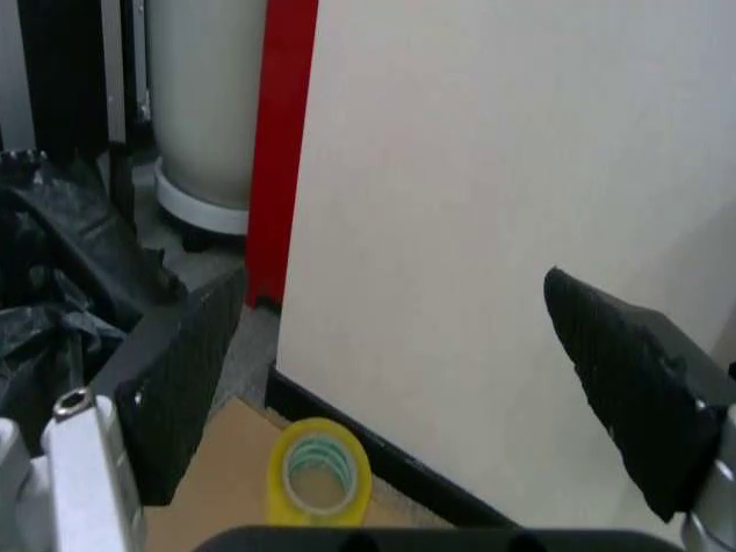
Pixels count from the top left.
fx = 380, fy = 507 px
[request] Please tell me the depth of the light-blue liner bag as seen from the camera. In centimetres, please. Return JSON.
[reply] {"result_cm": null}
[request] Taking pixel x=510, y=31 as the reference, how far behind it is the tape roll located at x=318, y=470 in depth? In centimetres, please. Return JSON.
[reply] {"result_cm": 11.2}
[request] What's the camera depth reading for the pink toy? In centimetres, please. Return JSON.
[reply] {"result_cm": null}
